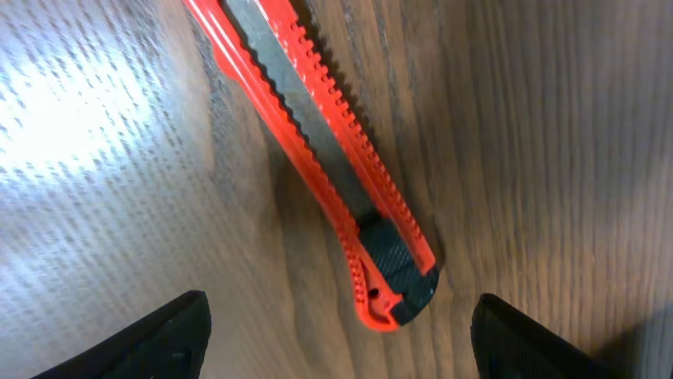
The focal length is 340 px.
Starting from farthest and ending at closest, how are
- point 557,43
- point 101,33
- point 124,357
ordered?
point 557,43 > point 101,33 > point 124,357

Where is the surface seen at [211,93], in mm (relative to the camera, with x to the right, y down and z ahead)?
(-40, -30, 106)

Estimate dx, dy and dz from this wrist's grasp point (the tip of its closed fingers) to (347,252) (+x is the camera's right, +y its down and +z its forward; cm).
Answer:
(0.4, -1.1, 2.8)

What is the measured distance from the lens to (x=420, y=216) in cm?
13.5

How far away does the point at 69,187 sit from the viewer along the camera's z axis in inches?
4.26

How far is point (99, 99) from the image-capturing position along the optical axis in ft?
0.330

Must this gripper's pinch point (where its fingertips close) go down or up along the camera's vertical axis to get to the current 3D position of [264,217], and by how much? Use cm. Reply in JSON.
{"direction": "up", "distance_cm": 2.4}

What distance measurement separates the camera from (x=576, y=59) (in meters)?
0.123

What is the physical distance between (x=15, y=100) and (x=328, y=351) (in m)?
0.143

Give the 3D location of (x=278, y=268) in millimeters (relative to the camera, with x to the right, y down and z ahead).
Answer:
(-24, 30, 132)

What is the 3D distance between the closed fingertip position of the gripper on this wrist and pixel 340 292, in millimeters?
47

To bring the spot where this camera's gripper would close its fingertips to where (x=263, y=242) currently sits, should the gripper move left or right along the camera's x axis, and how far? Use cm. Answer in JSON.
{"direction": "left", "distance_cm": 2.7}

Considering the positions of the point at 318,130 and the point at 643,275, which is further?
the point at 643,275

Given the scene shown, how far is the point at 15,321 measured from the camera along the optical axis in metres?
0.122

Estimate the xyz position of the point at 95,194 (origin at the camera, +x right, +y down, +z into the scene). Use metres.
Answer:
(-0.080, 0.001, 0.110)

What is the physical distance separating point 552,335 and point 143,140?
0.398 feet

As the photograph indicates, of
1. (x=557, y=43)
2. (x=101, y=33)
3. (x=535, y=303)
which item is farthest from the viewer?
(x=535, y=303)

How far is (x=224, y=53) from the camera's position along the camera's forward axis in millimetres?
94

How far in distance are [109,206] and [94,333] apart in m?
0.054

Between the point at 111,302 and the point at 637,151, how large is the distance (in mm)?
219

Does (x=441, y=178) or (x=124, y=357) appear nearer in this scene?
(x=124, y=357)

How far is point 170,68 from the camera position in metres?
0.101

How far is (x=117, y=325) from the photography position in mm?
129

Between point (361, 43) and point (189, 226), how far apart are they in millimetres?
85

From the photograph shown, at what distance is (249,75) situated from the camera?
0.318 feet

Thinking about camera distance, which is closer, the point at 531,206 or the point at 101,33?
the point at 101,33

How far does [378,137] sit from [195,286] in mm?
88
